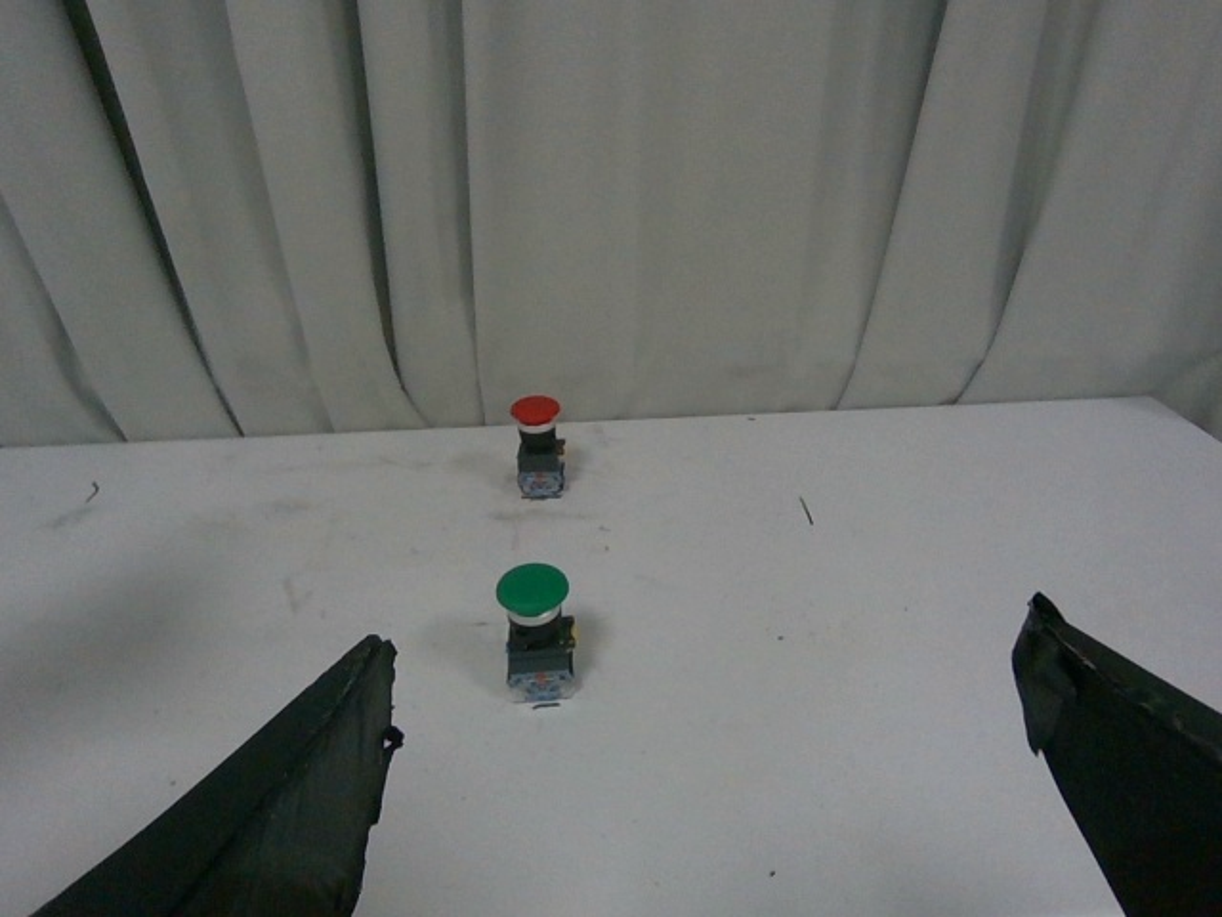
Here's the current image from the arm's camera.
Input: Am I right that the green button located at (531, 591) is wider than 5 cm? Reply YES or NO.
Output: NO
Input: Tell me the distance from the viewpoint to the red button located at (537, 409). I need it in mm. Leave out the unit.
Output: 583
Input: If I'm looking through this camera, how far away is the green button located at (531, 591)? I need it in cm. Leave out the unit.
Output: 39.6
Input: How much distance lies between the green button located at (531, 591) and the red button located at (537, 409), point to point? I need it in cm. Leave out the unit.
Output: 21.7
